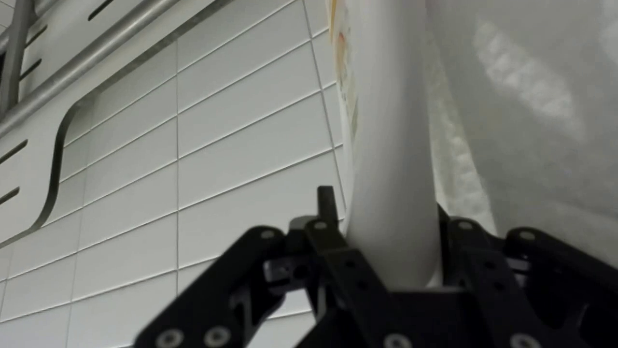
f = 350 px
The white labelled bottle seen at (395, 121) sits 14 centimetres from the camera.
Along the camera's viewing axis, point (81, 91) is 56 centimetres out.
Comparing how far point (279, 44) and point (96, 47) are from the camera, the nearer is point (279, 44).
